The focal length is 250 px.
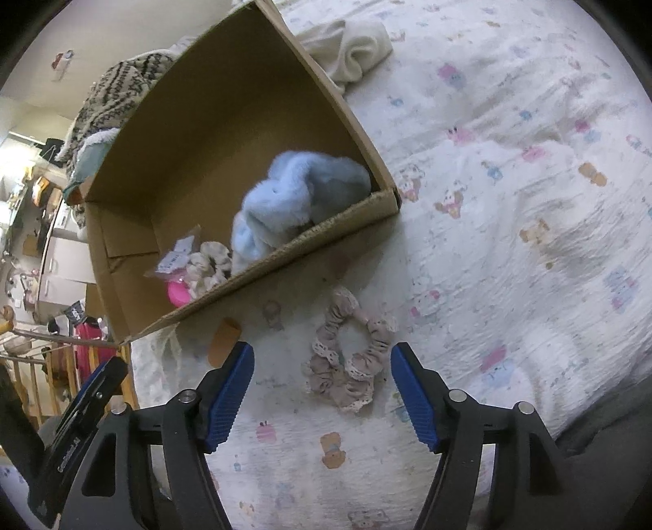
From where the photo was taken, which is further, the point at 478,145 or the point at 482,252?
the point at 478,145

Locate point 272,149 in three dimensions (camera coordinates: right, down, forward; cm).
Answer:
(-4.7, -12.0, 20.0)

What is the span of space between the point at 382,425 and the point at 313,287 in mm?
110

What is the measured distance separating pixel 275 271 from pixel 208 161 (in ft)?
0.490

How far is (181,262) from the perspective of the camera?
221mm

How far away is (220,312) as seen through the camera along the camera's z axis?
0.226 meters

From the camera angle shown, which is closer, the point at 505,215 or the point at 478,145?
the point at 505,215

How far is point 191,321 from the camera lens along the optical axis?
0.242 metres

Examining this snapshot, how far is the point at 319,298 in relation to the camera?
7.23 inches

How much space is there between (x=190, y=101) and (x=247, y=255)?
0.541ft

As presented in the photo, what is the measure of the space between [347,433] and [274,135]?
0.816 feet

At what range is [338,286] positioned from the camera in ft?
0.571

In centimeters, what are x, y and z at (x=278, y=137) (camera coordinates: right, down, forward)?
(-4.1, -13.1, 19.6)

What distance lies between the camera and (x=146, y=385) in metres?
0.283

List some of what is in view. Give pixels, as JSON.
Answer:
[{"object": "rolled cream cloth", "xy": [351, 45]}, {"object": "beige lace scrunchie", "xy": [351, 355]}]

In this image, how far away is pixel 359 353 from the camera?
14.9 cm

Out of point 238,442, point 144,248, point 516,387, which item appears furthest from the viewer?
point 144,248

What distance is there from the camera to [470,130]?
0.149 m
